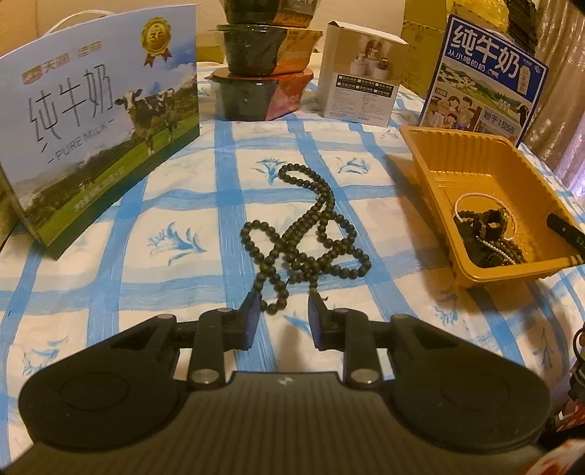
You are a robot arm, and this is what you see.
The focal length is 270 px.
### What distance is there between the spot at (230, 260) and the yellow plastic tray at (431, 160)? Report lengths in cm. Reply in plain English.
About 34 cm, straight-line.

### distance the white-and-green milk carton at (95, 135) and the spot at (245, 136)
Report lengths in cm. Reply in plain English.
approx 23 cm

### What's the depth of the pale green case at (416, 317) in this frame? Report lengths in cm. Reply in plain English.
I can't spot any pale green case.

